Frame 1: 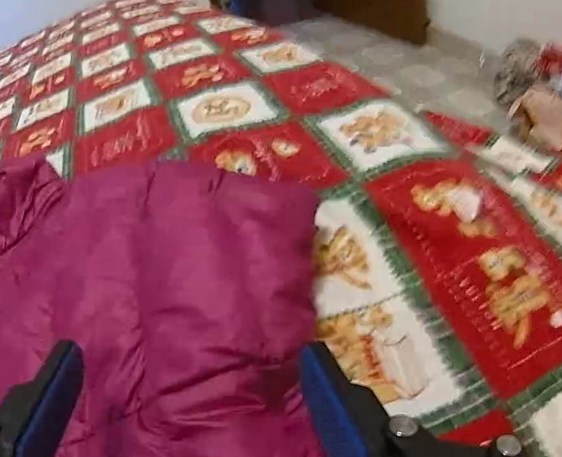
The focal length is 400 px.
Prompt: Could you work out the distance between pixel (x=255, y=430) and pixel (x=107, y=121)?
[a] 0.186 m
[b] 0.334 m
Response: b

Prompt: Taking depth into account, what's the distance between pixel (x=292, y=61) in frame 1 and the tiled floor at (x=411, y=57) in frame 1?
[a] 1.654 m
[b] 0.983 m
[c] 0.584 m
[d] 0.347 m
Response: a

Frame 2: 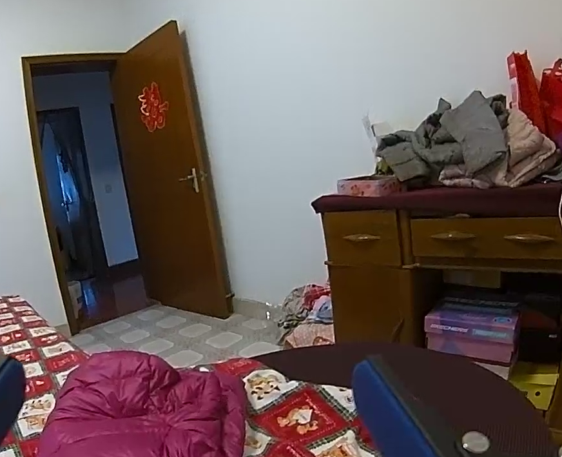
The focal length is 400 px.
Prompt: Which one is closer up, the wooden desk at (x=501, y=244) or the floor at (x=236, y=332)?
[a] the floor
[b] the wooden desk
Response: b

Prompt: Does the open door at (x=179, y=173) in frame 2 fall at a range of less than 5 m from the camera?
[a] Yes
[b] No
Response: a

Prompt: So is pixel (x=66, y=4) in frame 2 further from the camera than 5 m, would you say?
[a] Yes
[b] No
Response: b

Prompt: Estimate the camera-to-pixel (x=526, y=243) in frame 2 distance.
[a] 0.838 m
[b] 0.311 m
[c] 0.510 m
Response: a

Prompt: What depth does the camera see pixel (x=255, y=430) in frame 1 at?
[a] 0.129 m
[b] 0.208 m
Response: a

